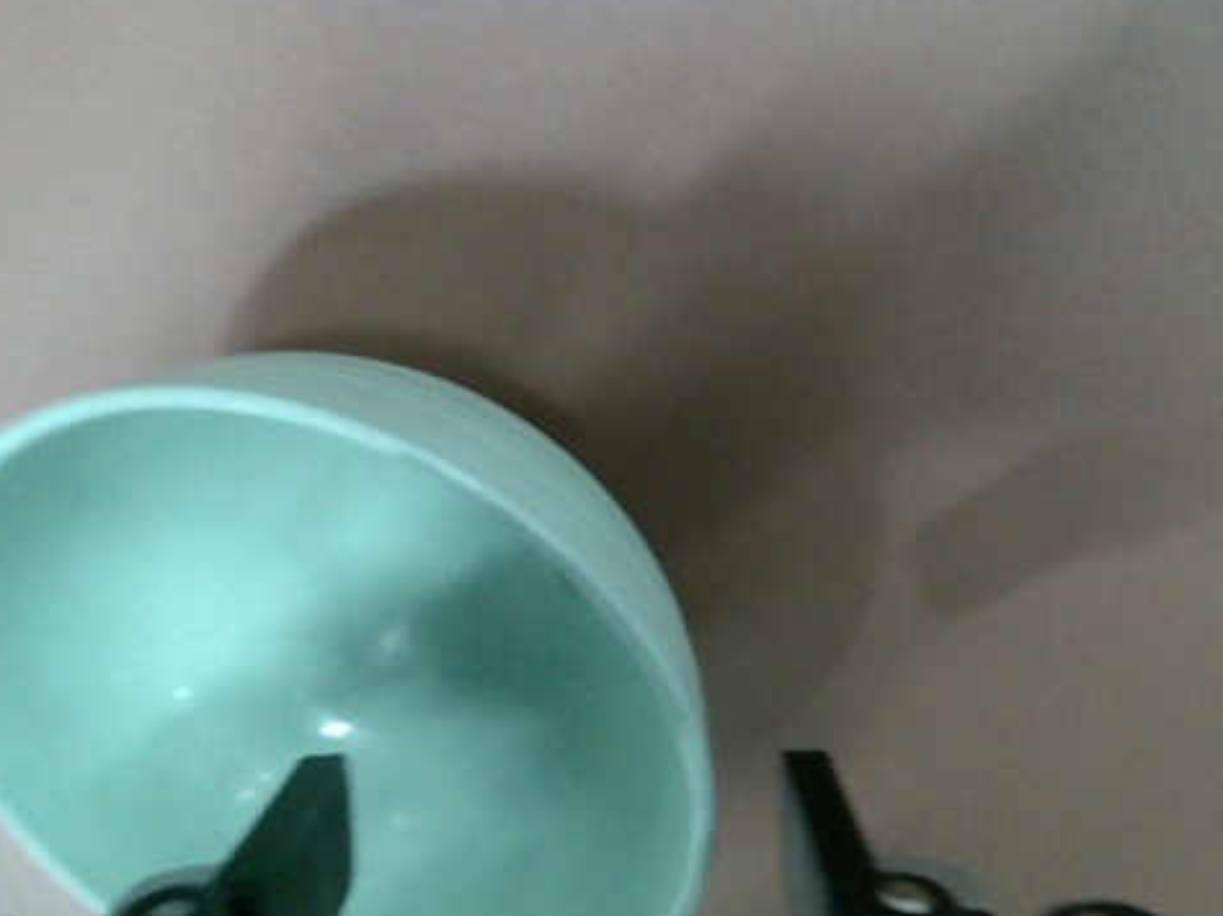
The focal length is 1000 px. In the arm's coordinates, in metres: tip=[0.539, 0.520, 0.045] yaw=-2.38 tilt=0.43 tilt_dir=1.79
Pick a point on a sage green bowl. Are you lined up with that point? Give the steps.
Sage green bowl: at (295, 677)
Going straight down, the gripper lands at: (608, 671)
Offset right in the picture ≈ -0.068 m
Offset up in the picture ≈ -0.014 m
Picture right, in the arm's axes = (cos(yaw), sin(yaw)) = (cos(-2.38), sin(-2.38)) = (-0.724, -0.690)
Picture up, in the arm's axes = (-sin(yaw), cos(yaw)) = (0.690, -0.724)
Move = offset right × picture right + offset up × picture up = -0.068 × (-0.724, -0.690) + (-0.014) × (0.690, -0.724) = (0.040, 0.057) m
New position = tip + move = (0.539, 0.520) + (0.040, 0.057) = (0.579, 0.577) m
Distance to move = √(0.040² + 0.057²) = 0.070 m
Lined up (within 0.02 m)? 0.070 ≥ 0.02, so no
